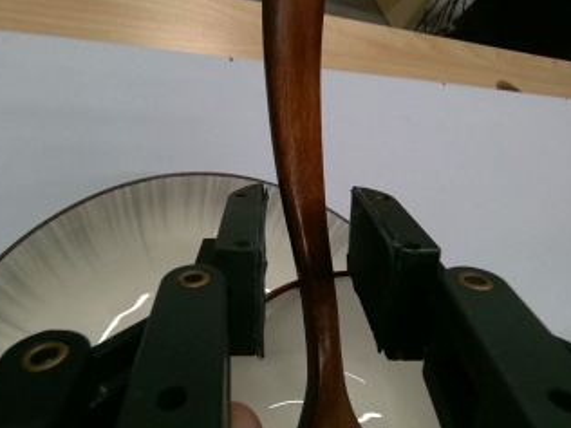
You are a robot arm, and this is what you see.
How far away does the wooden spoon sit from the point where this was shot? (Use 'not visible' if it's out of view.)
80 millimetres
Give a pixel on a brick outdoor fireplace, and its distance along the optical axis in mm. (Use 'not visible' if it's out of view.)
not visible
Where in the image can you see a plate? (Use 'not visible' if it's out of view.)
(80, 259)
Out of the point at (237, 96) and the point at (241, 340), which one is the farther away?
the point at (237, 96)
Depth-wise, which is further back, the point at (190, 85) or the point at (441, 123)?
the point at (441, 123)
